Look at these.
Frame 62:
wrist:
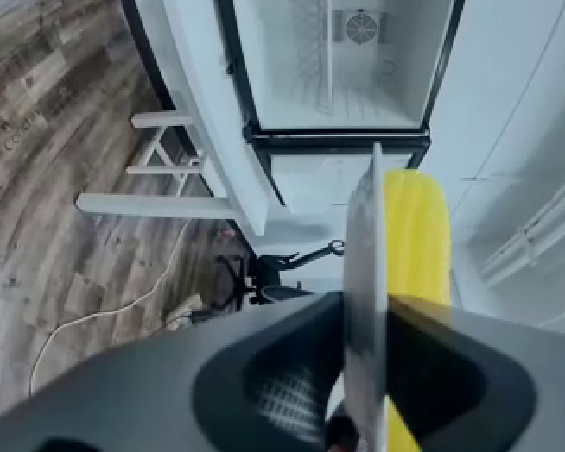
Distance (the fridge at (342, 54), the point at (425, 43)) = 26.0 centimetres.
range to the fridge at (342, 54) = 62.0 centimetres.
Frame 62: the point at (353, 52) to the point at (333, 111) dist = 19.5 centimetres.
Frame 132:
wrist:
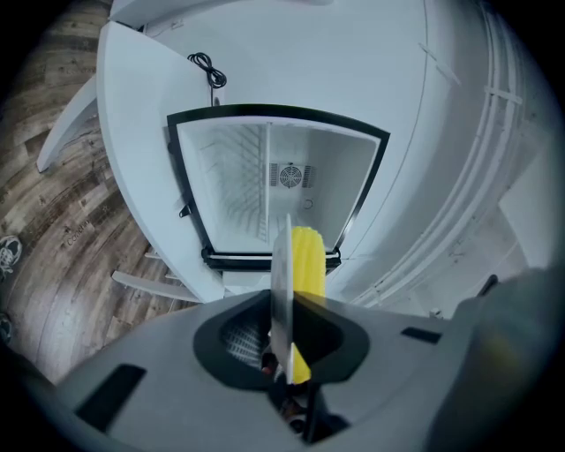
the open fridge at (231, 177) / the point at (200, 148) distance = 20.2 centimetres.
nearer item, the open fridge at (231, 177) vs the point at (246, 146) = The point at (246, 146).
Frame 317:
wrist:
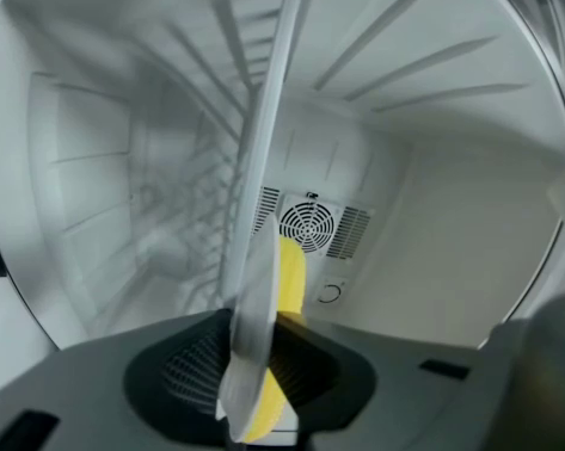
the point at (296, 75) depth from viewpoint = 15.0 centimetres.
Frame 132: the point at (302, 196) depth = 54.9 centimetres.
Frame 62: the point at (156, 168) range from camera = 121.9 centimetres.
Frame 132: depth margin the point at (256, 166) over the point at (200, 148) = 18.4 centimetres.
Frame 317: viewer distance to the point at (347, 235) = 28.8 centimetres.
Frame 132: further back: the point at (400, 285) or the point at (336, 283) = The point at (336, 283).
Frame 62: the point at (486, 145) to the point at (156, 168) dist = 196.3 centimetres.
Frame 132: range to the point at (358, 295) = 218.1 centimetres.
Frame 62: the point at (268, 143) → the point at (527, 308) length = 316.6 centimetres.
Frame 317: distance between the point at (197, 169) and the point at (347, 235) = 25.0 centimetres.
